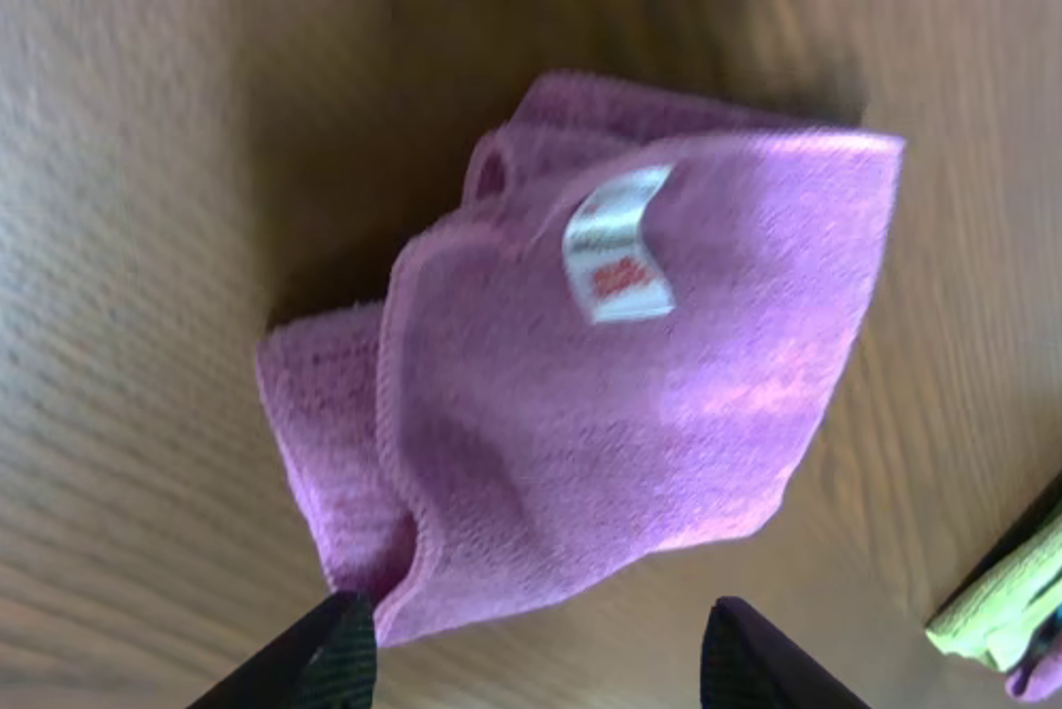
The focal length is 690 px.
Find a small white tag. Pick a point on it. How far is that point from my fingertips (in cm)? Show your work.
Where the fingertips would meet: pixel (527, 628), depth ≈ 9.5 cm
Small white tag: pixel (620, 286), depth ≈ 14.7 cm
Ahead = object depth - fingertip depth = 14.7 - 9.5 = 5.2 cm
Right of the fingertips ≈ 1.9 cm
Down from the fingertips ≈ -5.4 cm
Distance = √(ahead² + right² + down²) = √(5.2² + 1.9² + (-5.4)²) = 7.7 cm
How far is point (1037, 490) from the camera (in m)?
0.458
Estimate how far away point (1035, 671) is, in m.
0.612
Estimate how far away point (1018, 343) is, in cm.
34.6
